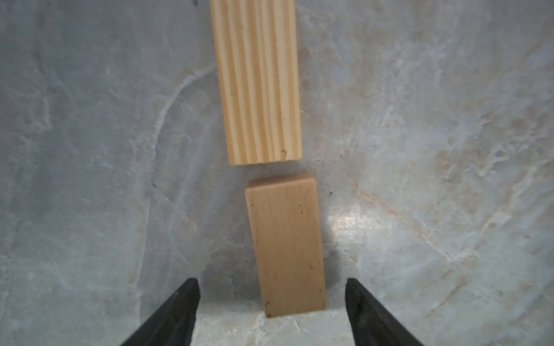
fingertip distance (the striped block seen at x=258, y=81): 8.6 centimeters.
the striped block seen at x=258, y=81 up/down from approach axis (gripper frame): Up by 8.5 centimeters.
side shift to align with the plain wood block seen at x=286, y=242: Right by 0.5 centimeters.
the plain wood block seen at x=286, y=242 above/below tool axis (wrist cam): Up by 2.9 centimeters.
